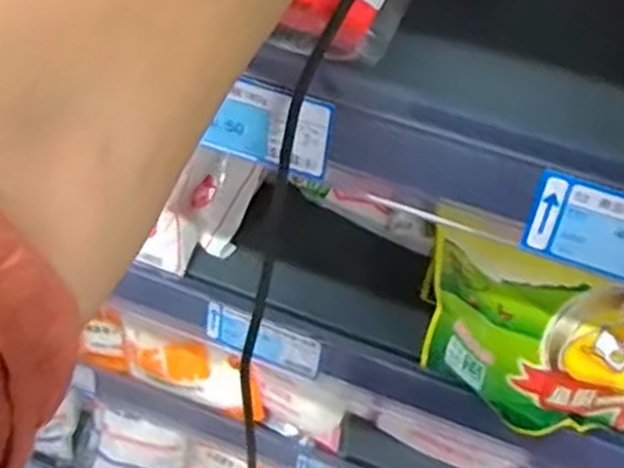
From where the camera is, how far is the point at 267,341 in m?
0.53

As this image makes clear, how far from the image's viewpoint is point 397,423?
695 millimetres

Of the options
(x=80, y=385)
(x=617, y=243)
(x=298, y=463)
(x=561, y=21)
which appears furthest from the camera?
(x=80, y=385)

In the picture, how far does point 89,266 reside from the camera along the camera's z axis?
0.667ft

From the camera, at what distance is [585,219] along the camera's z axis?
31.1 cm

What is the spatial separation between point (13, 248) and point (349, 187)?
1.273 ft

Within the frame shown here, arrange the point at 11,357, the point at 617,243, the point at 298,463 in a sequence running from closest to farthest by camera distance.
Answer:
the point at 11,357 < the point at 617,243 < the point at 298,463

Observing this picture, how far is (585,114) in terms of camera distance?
321 mm

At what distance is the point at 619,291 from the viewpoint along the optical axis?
0.38 m

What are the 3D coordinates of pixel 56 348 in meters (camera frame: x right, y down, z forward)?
(-0.061, 0.027, 0.192)

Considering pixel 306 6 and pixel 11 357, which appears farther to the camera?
pixel 306 6

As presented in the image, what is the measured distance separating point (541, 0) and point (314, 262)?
25.1cm

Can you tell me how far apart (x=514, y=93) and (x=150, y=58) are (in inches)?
7.09

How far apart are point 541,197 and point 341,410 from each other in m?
0.41

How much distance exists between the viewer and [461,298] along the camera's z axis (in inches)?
17.20

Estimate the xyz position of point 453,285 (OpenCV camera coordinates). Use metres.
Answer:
(0.079, 0.029, 0.437)

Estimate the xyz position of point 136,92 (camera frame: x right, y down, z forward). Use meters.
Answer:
(-0.045, -0.036, 0.202)

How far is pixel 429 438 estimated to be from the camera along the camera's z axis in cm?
68.3

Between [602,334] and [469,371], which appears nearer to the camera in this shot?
[602,334]

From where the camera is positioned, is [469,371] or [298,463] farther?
[298,463]

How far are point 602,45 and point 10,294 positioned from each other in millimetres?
299

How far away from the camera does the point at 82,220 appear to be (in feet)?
0.65
